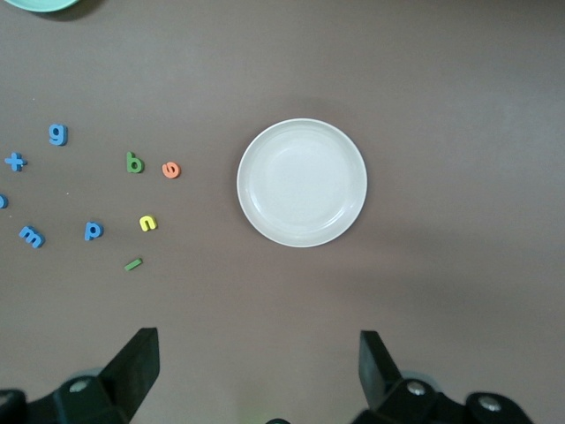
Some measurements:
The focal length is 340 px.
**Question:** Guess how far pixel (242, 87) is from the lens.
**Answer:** 520 millimeters

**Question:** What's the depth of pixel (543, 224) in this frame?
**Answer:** 537 millimeters

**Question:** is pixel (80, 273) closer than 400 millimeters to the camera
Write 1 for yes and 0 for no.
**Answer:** 0

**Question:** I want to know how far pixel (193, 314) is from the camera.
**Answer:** 609 millimeters

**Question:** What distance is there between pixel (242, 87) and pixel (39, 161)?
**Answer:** 361 millimeters

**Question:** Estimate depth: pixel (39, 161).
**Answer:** 562 millimeters

